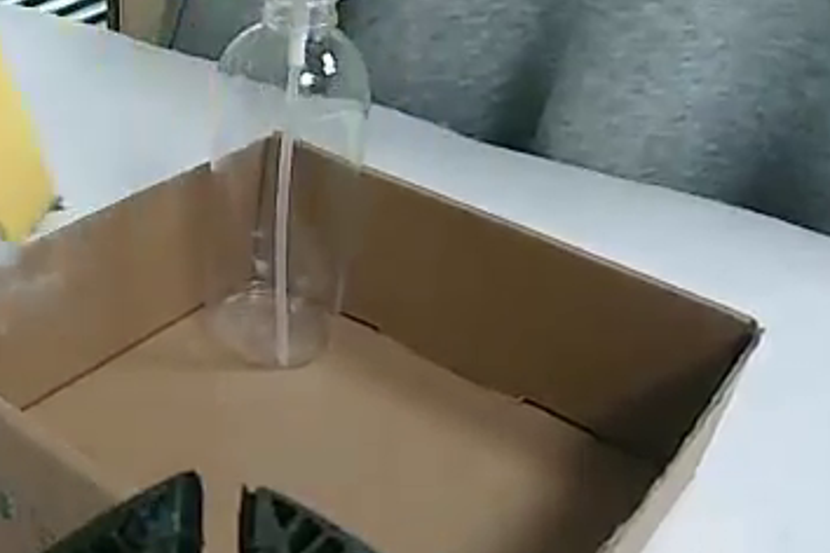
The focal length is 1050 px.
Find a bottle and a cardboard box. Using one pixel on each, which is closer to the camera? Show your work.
Bottle: pixel (289, 78), depth: about 26.7 cm
Cardboard box: pixel (514, 397), depth: about 31.0 cm
Compare the depths: 26.7 < 31.0
Closer: bottle
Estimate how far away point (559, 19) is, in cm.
42.2
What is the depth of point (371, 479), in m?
0.285
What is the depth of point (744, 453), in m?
0.309
